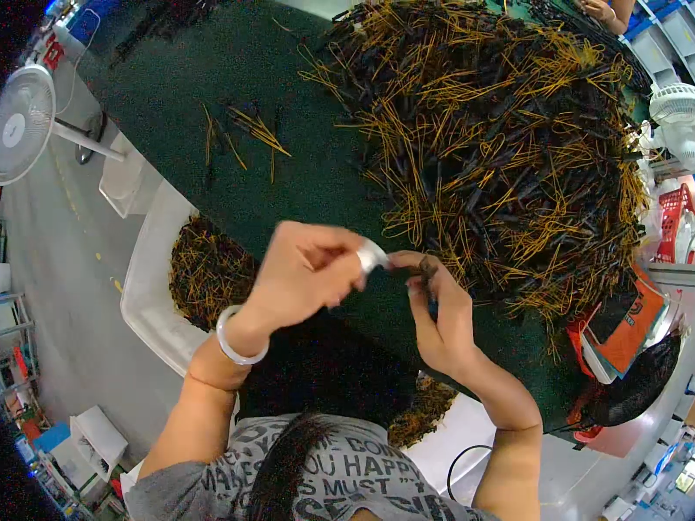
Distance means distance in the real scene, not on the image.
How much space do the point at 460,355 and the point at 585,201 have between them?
0.752ft

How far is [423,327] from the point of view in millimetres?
236

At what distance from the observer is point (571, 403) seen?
1.036ft

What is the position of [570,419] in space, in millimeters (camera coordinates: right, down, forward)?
(424, 326, 313)

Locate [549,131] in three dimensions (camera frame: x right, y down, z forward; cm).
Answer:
(21.4, -14.0, 20.0)

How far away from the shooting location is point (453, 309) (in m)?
0.221

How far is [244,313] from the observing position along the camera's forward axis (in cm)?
22.4

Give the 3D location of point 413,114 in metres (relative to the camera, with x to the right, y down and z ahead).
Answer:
(0.081, -0.191, 0.302)

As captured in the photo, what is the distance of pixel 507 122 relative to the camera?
22.1cm

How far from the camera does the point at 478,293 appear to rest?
33.9 centimetres

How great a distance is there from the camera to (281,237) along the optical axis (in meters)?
0.206

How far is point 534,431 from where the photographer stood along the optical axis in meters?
0.242

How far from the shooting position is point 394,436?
1.082 metres
